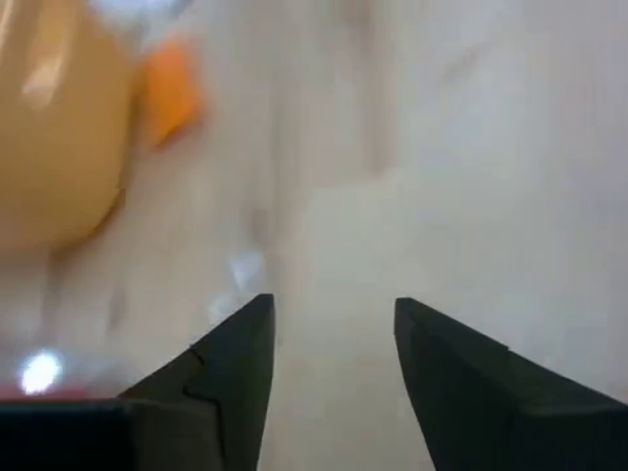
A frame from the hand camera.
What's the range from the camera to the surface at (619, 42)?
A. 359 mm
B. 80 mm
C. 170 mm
C
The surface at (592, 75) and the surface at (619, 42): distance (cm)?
1.7 cm
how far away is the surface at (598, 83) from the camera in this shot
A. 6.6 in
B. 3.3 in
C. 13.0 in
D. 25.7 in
A
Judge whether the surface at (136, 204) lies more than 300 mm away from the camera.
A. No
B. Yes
A
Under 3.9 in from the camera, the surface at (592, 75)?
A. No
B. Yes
A
